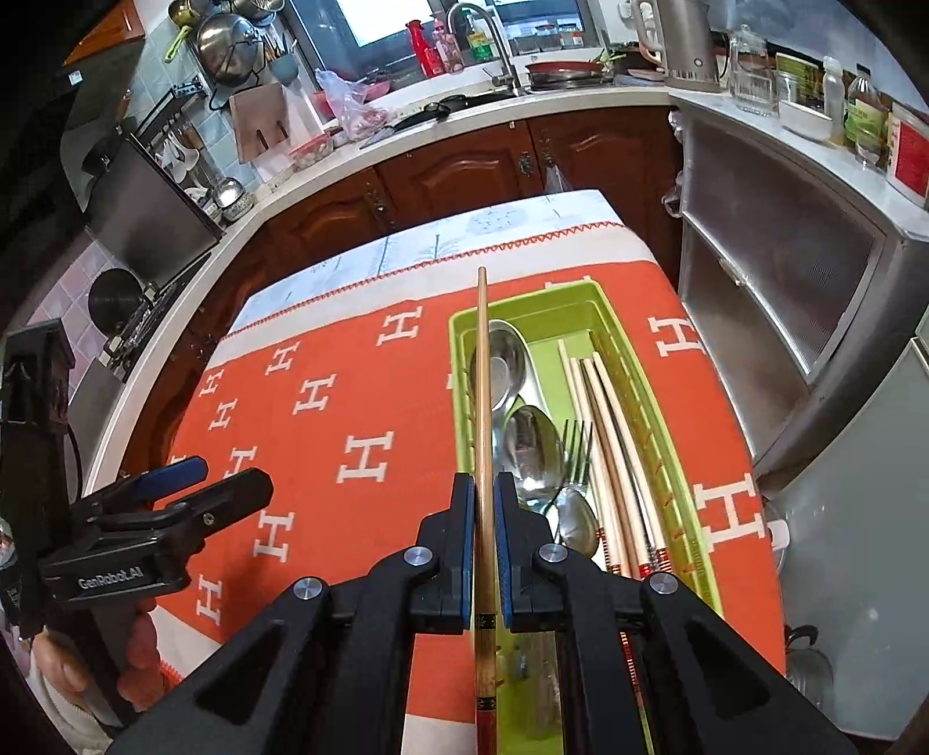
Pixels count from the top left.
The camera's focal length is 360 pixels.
Input: How broad is the spoon @ 533,455? Tell me briefly.
Output: Close to 38 mm.
Input: I'm curious how long the spoon @ 533,455 is. Tell me briefly.
Output: close to 63 mm
Input: Please tell me whether the green tray or the chopstick @ 485,567 is farther from the camera. Tell me briefly.
Output: Looks like the green tray.
Input: Give me the direct distance from the green tray @ 575,313 to the spoon @ 533,455. Tell me briefly.
Output: Just about 127 mm.
